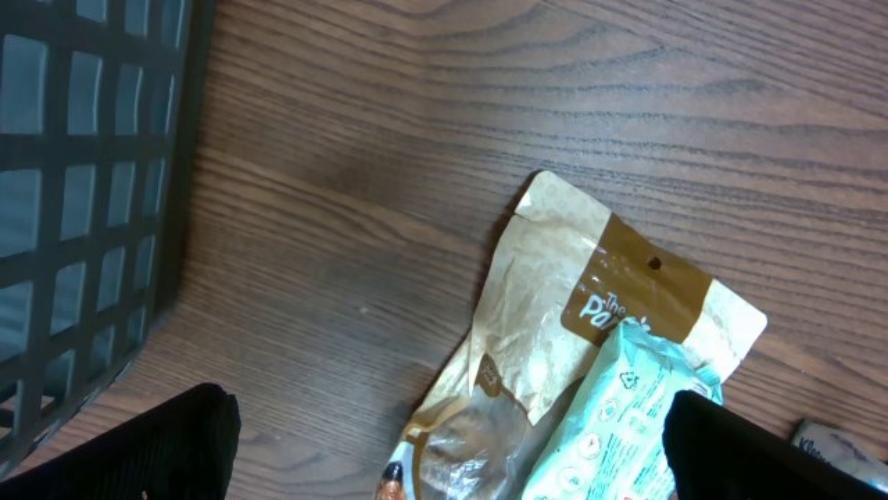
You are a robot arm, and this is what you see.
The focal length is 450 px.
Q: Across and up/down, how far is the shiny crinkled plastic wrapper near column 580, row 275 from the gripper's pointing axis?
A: 2.6 in right, then 1.4 in down
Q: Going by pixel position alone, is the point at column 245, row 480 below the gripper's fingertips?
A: yes
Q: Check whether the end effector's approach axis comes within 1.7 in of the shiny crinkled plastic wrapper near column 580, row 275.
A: no
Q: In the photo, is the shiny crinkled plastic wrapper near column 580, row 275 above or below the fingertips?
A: above
